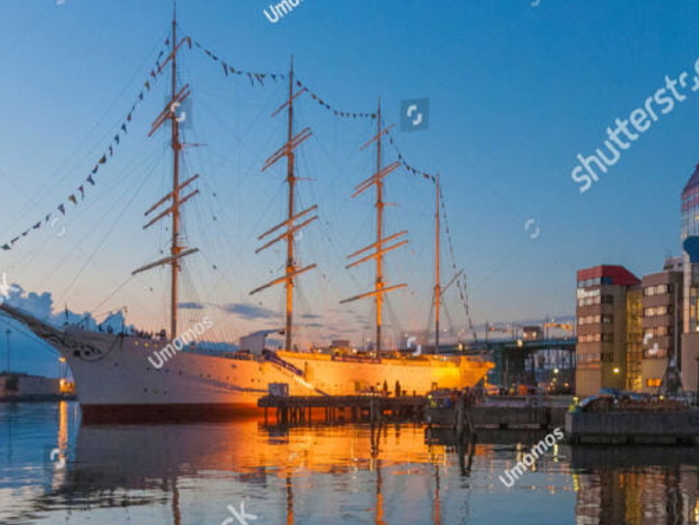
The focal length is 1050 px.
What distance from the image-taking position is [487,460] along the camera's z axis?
48632mm

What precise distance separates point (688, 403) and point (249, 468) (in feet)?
116

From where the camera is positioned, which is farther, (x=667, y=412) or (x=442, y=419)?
(x=442, y=419)

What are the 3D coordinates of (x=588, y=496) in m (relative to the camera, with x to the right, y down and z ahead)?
(8.01, 7.83, 34.70)

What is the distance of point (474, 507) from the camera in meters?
32.2

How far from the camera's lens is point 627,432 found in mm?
58443

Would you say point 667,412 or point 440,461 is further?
point 667,412

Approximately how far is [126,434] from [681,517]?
46.9 meters

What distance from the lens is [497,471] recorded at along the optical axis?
141 feet

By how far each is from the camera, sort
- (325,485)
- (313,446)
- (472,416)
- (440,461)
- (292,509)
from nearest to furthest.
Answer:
(292,509)
(325,485)
(440,461)
(313,446)
(472,416)

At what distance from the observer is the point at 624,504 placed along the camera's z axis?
1282 inches

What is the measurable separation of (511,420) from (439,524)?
44.7 meters

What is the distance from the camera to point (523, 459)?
49065 mm

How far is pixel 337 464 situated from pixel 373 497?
1208cm

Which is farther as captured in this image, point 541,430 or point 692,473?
point 541,430

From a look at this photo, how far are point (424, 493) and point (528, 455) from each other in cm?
1715

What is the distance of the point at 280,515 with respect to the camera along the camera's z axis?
30.0 meters

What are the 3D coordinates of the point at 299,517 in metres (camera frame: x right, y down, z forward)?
(-1.40, 7.19, 29.73)

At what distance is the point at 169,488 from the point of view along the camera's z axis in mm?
36658

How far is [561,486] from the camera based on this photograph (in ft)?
123

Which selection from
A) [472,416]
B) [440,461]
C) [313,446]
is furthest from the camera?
[472,416]

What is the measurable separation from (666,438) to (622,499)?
2628 centimetres

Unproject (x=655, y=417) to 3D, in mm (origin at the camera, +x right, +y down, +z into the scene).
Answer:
(17329, 8793, 58533)
